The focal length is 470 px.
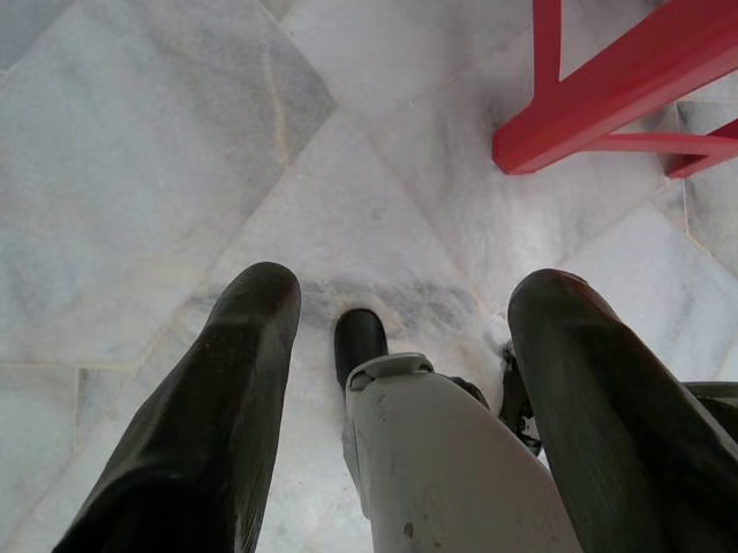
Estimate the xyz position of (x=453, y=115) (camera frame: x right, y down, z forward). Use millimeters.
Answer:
(118, -236, 671)

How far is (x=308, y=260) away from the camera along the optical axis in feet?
2.100

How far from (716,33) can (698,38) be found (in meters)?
0.014

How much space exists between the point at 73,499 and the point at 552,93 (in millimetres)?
777

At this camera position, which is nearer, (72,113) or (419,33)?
(72,113)

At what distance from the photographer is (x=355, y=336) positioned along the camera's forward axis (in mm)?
630

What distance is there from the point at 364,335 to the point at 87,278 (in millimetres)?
363

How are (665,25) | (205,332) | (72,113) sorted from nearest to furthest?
(205,332) < (665,25) < (72,113)

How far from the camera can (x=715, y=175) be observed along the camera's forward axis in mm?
757

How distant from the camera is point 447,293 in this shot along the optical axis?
2.205 feet

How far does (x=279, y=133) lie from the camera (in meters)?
0.633

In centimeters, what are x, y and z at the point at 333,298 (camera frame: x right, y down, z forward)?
(-5.1, 2.5, 64.6)

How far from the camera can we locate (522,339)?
98mm

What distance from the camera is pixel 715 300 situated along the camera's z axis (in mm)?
760

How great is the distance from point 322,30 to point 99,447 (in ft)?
2.050

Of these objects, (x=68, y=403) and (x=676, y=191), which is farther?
(x=676, y=191)

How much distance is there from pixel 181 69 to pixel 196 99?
0.043 metres

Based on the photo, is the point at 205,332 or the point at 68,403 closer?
the point at 205,332

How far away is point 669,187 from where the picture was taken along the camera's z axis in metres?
0.740

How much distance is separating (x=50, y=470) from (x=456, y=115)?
71.3cm

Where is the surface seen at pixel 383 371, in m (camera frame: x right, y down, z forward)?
(0.008, 0.057, 0.297)

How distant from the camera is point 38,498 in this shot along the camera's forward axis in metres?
0.594

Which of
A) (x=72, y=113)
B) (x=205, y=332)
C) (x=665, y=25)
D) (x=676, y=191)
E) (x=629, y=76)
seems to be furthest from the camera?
(x=676, y=191)
